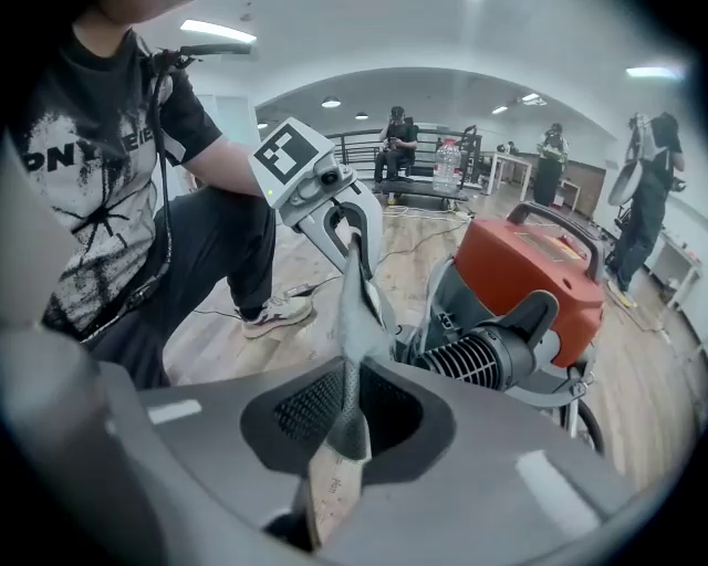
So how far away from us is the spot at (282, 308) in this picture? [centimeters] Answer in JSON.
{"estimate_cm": 57.9}
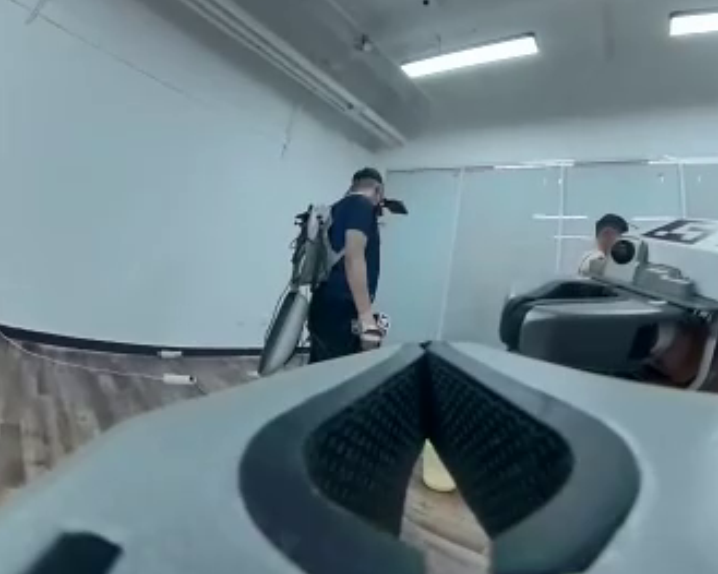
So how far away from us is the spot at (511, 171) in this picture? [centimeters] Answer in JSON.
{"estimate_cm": 307.9}
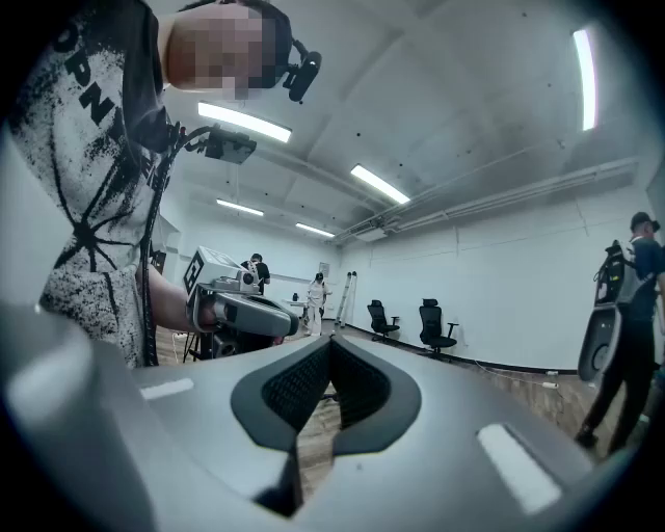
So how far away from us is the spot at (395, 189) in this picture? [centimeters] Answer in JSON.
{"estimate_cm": 241.9}
